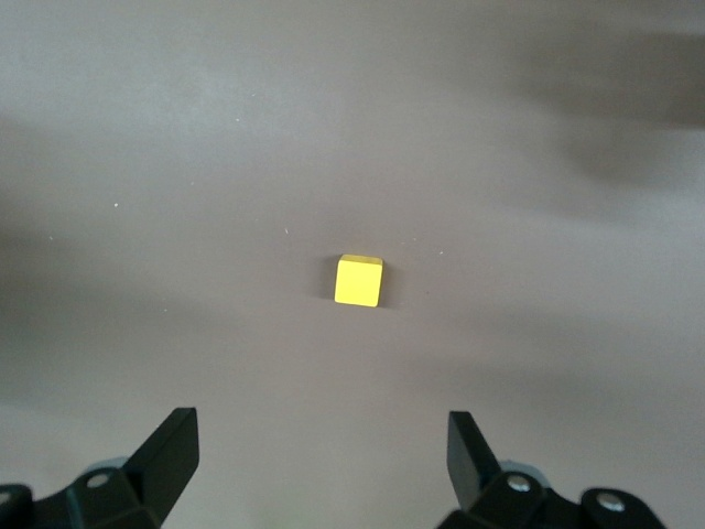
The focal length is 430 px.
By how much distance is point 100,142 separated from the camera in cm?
52.4

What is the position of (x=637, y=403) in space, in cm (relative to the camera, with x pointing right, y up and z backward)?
(35.8, -17.5, -53.6)

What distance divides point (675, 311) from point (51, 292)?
79.8 centimetres

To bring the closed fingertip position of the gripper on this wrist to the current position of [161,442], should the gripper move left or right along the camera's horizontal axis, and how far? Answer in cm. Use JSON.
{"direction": "left", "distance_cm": 4.6}

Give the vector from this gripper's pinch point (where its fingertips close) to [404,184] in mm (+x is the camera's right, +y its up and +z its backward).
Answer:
(70, 157, -345)

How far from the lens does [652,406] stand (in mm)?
536

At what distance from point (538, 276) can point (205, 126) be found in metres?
0.442

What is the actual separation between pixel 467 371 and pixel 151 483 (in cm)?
47.9

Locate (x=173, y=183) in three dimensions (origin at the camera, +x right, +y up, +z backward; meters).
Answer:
(-0.226, 0.103, -0.527)

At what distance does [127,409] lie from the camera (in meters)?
0.589

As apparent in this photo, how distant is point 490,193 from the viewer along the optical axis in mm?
503

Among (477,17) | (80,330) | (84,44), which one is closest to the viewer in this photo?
(477,17)

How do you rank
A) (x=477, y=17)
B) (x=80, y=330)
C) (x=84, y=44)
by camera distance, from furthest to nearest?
(x=80, y=330)
(x=84, y=44)
(x=477, y=17)

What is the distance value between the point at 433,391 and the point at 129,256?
431 mm

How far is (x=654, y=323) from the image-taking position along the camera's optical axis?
517 millimetres

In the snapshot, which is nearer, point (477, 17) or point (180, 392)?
point (477, 17)

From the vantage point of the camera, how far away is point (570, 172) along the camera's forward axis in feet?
1.616

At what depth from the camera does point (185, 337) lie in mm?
564

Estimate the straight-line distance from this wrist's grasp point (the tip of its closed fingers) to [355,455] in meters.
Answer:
0.459

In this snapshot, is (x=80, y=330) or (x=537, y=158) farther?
(x=80, y=330)

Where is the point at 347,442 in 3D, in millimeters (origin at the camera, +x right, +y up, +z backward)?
(-10, -238, -575)

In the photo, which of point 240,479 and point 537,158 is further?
point 240,479

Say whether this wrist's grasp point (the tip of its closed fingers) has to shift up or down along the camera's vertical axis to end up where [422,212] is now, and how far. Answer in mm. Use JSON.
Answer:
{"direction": "up", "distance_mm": 125}

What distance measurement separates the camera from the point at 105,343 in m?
0.573

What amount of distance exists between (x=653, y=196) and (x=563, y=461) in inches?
13.86

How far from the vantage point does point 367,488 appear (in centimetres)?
58.5

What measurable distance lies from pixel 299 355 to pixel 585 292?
14.40 inches
